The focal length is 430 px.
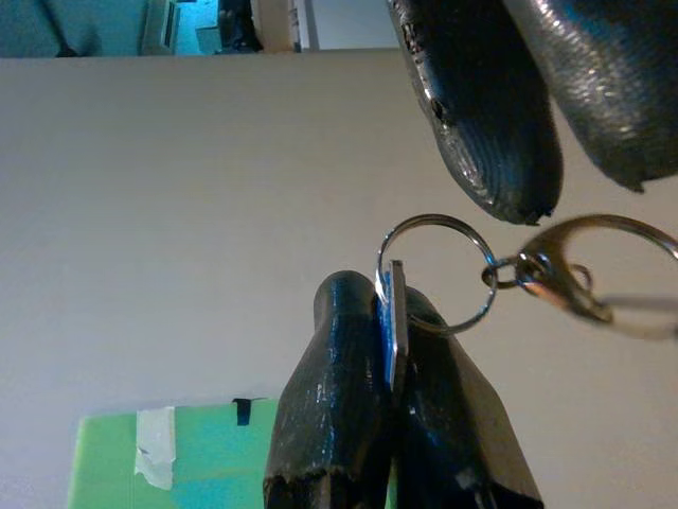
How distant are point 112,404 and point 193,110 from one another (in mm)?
533

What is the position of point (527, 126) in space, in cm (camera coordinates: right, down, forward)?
(3.3, -2.3, 7.5)

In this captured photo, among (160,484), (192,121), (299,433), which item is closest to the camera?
(299,433)

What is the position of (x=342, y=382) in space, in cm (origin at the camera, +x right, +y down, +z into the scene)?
(0.0, 1.8, 6.2)

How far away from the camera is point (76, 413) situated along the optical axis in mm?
526

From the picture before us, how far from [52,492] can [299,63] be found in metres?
0.778

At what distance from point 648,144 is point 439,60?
0.038 meters

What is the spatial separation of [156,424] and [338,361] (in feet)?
1.780

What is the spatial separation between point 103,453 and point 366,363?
0.569 m

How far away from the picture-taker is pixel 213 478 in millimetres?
497

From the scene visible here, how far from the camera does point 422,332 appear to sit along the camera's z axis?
72 mm

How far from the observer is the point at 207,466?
1.649 feet

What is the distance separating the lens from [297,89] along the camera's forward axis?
2.671ft

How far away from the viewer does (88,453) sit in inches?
19.88

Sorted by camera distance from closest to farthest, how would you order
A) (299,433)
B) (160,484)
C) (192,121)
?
(299,433), (160,484), (192,121)

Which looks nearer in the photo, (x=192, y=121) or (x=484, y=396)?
(x=484, y=396)

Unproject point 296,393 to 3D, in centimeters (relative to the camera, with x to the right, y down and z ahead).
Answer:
(-0.7, 2.1, 6.5)

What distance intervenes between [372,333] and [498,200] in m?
0.033

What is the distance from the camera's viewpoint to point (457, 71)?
0.079 meters

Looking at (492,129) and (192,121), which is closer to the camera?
(492,129)

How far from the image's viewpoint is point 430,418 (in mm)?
60

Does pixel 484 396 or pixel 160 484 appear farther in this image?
pixel 160 484

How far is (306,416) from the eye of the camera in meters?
0.060
